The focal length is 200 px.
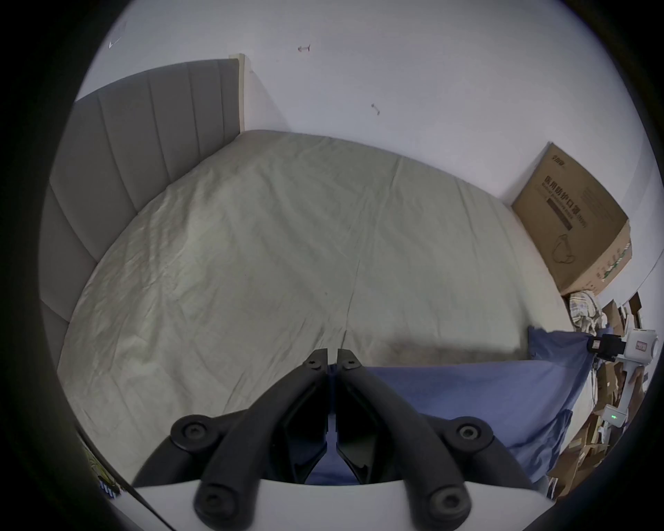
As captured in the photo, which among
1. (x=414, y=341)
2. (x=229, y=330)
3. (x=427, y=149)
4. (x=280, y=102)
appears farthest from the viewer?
(x=427, y=149)

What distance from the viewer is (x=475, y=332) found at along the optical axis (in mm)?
279

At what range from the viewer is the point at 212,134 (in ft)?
1.666

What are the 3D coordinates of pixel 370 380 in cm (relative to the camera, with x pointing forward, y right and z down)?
(7.4, 1.6, 4.9)

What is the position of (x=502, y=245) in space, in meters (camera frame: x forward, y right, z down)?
(0.477, 0.548, -0.068)

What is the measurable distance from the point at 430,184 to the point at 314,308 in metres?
0.603

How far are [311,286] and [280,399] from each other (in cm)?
22.5

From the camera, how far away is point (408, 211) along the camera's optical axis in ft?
1.481

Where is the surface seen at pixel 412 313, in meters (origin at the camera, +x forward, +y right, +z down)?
(0.284, 0.124, 0.074)

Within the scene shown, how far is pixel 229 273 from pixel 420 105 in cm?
88.2

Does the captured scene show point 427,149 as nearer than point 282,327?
No

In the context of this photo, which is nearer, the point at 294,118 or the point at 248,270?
the point at 248,270

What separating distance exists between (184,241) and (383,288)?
0.358 meters

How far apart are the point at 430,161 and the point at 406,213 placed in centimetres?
53.9

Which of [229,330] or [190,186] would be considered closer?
[229,330]

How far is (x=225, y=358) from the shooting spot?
0.201 metres

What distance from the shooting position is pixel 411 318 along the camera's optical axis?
27.9 centimetres

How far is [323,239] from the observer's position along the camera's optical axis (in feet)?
1.128

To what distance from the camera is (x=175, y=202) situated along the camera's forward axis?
351mm

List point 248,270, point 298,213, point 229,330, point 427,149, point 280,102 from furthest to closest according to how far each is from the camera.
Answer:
point 427,149, point 280,102, point 298,213, point 248,270, point 229,330

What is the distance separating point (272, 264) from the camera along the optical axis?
11.57 inches

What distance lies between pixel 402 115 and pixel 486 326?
80.4cm

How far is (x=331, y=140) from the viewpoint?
700mm
